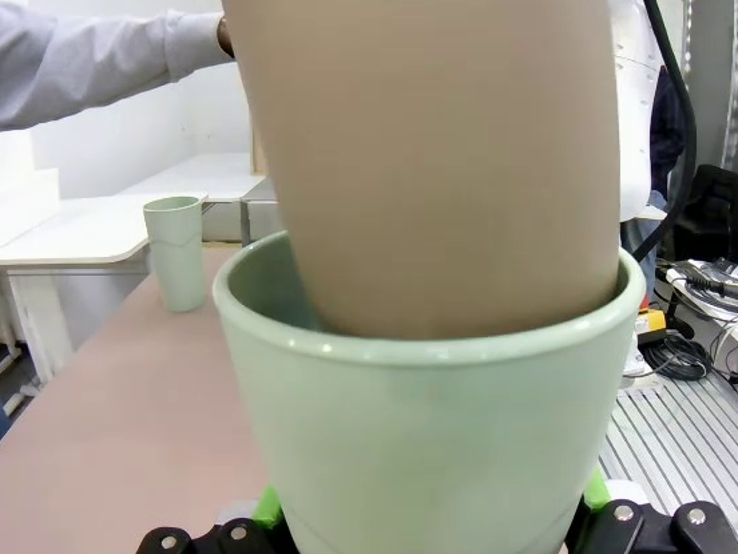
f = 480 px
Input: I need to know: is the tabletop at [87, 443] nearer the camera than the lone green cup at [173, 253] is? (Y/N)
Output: Y
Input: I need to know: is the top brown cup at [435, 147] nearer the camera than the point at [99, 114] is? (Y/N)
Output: Y
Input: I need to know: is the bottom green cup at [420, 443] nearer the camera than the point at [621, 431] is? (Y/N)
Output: Y
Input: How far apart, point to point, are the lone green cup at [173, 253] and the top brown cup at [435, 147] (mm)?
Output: Roughly 669 millimeters in a straight line.
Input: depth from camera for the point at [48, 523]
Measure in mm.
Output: Approximately 318 millimeters.
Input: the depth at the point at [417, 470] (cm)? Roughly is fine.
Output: Maybe 7 centimeters.
